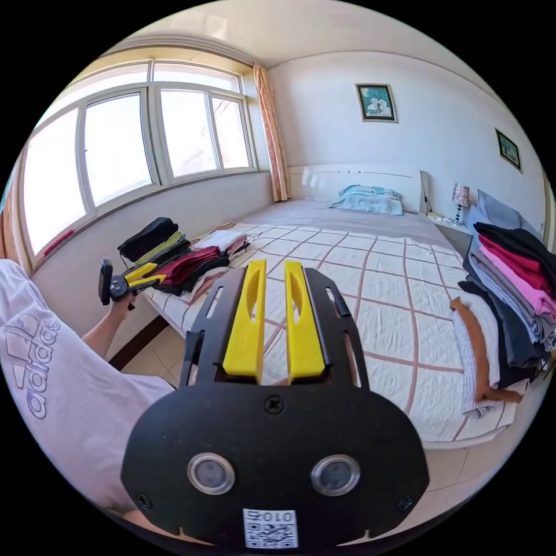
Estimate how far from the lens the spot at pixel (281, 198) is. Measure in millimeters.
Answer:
2408 mm
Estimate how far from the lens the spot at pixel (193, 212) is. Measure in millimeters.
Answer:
1456 mm
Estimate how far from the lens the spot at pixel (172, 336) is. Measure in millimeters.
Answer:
1392 mm
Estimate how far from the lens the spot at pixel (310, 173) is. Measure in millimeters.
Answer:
2263 mm
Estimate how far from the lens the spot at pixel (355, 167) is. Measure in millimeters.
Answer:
1846 mm
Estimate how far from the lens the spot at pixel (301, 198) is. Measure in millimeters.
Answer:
2494 mm
